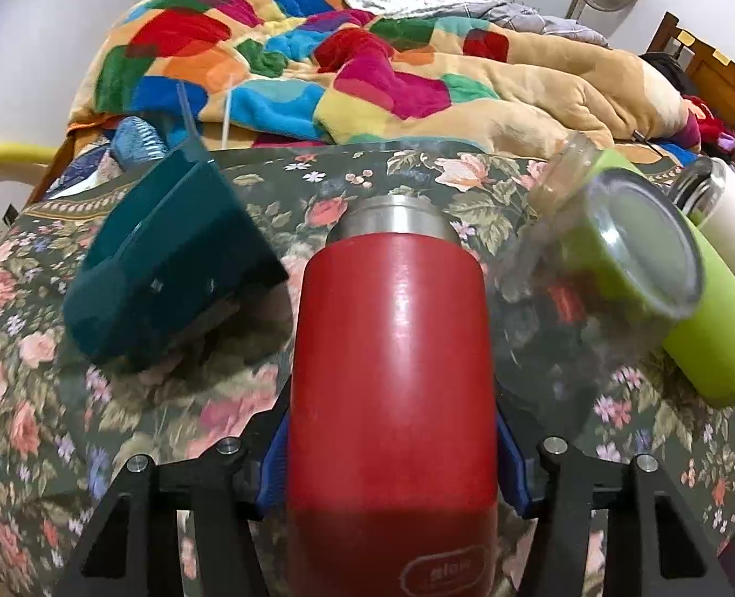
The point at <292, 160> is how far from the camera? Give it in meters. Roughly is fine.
0.19 m
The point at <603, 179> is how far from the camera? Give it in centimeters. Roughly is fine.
8 cm
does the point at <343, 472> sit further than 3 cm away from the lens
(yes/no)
yes
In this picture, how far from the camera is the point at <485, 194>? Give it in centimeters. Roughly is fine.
17 cm
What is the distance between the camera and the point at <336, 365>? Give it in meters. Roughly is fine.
0.08 m
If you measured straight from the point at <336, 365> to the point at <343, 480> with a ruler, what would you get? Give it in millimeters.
26 mm
